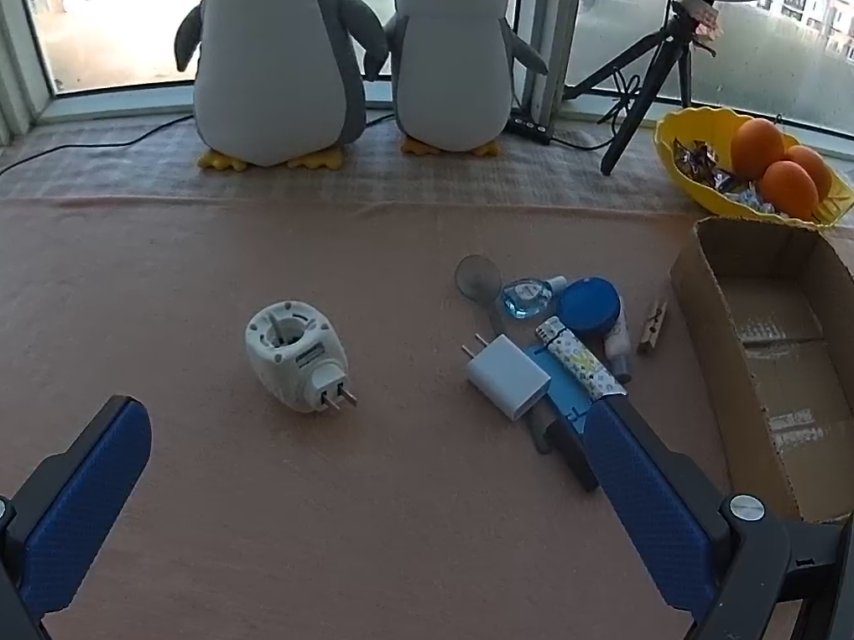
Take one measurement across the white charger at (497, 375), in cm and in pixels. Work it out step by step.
Physical size: about 3.7 cm
Edge pixels: (482, 392), (522, 351)
Size in pixels = sqrt((522 - 482)^2 + (392 - 351)^2) = 57 px
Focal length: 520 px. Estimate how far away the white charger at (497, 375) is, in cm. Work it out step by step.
Distance = focal length * physical size / size in pixels = 520 * 3.7 / 57 = 33.8 cm
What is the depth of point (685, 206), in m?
0.47
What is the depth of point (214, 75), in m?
0.46
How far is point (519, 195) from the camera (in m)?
0.48
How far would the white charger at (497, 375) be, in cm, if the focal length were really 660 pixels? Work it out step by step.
Distance = focal length * physical size / size in pixels = 660 * 3.7 / 57 = 42.8 cm
